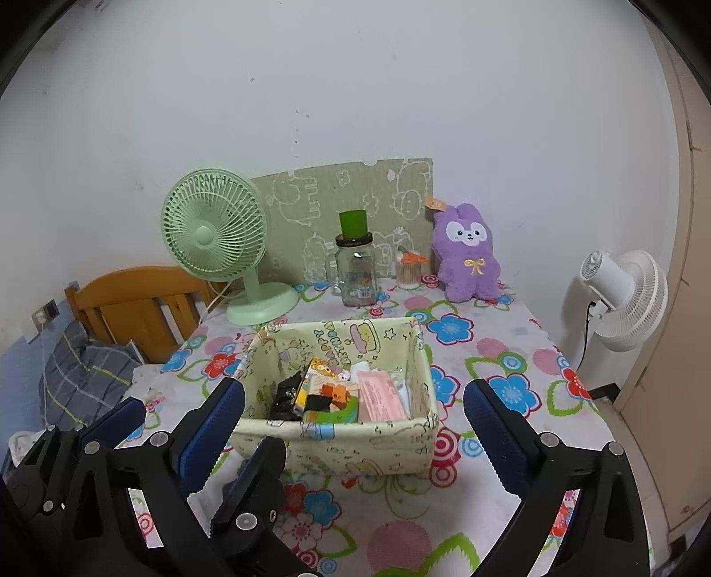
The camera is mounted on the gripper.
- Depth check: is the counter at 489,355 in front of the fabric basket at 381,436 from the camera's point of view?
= no
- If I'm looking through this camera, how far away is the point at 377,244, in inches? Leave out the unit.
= 25
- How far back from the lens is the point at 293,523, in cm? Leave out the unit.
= 20
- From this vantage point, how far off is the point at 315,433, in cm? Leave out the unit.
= 20
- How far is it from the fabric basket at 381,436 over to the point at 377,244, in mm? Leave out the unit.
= 507
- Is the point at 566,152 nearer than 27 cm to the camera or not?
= no
